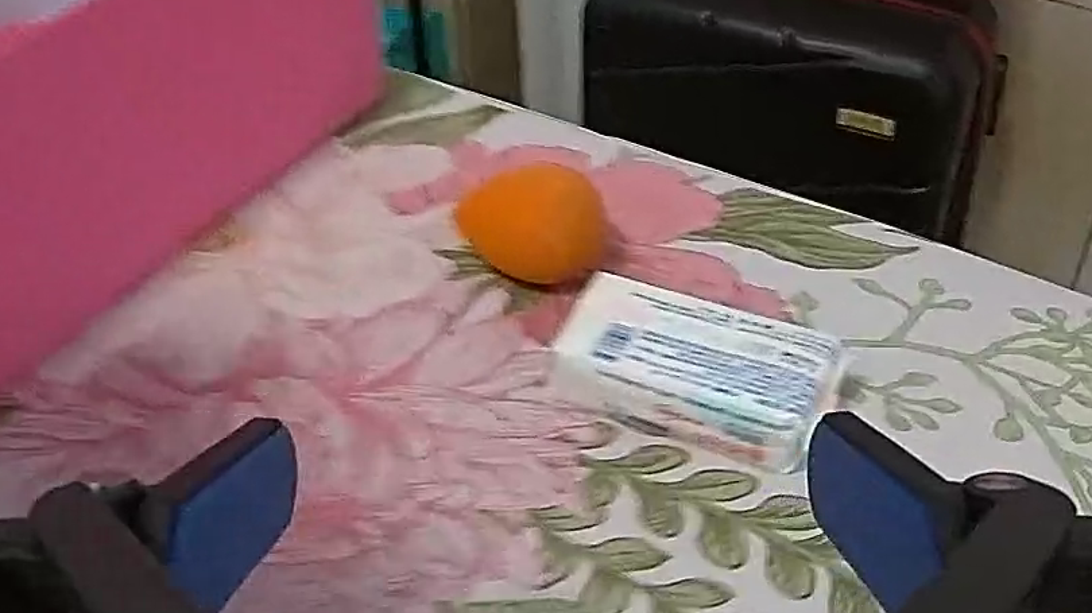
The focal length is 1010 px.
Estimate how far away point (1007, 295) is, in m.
0.33
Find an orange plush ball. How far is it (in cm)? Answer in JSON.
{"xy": [535, 240], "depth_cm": 32.7}
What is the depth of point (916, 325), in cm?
32.1
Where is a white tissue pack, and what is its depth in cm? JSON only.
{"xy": [704, 365], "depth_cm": 27.8}
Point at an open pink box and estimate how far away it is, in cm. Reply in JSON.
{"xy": [64, 170], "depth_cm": 29.9}
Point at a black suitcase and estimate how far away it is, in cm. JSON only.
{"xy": [785, 76], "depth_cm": 80.1}
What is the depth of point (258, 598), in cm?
24.2
